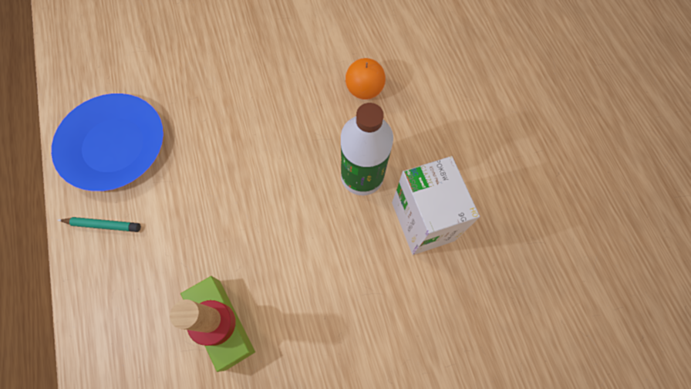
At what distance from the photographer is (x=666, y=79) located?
2.245ft

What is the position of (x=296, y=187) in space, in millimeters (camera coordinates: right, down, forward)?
(-70, -9, 613)

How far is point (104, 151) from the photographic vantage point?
24.59 inches

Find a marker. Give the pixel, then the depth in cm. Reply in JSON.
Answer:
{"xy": [102, 224], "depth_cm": 57.8}

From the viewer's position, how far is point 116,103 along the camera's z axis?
2.105 feet

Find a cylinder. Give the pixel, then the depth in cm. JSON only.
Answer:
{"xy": [194, 316], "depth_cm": 40.8}

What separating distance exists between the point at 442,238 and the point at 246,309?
10.52 inches

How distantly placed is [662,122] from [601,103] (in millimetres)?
93

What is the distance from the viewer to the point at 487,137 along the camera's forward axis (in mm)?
644

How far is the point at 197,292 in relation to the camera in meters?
0.519

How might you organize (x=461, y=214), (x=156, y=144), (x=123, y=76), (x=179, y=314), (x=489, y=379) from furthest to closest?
1. (x=123, y=76)
2. (x=156, y=144)
3. (x=489, y=379)
4. (x=461, y=214)
5. (x=179, y=314)

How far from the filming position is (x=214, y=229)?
1.936ft

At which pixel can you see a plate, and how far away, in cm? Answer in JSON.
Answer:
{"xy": [106, 142], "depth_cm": 63.0}

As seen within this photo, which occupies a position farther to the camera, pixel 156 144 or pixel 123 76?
pixel 123 76

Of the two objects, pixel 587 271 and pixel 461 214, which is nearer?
pixel 461 214

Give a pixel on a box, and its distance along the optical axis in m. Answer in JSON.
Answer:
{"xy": [433, 205], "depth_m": 0.485}

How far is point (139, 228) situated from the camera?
1.924ft

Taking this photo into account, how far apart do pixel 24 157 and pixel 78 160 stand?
131.1cm

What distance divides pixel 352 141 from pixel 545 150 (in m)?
0.325

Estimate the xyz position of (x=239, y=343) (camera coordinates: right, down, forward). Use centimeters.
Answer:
(-12.4, 17.4, 50.0)

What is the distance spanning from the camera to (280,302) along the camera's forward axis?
557 mm
